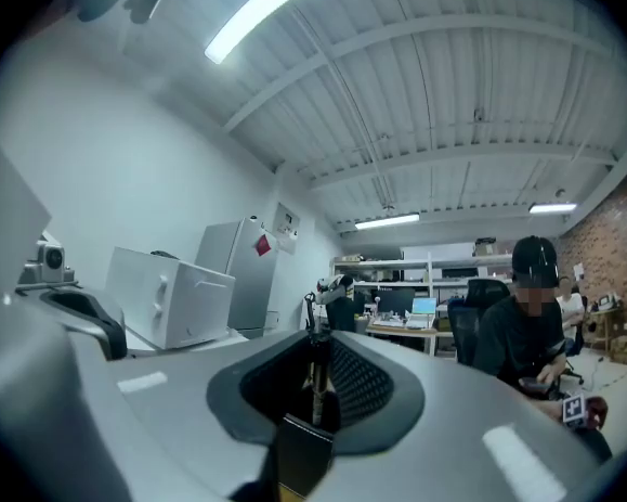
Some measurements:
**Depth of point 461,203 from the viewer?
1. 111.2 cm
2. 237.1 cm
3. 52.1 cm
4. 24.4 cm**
2

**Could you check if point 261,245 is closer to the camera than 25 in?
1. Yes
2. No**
2

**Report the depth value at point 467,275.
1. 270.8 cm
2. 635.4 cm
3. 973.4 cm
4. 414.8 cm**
1

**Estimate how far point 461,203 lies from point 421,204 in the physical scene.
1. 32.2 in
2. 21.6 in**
1

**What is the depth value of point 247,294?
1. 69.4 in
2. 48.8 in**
2

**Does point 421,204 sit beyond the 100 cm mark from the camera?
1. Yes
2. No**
1

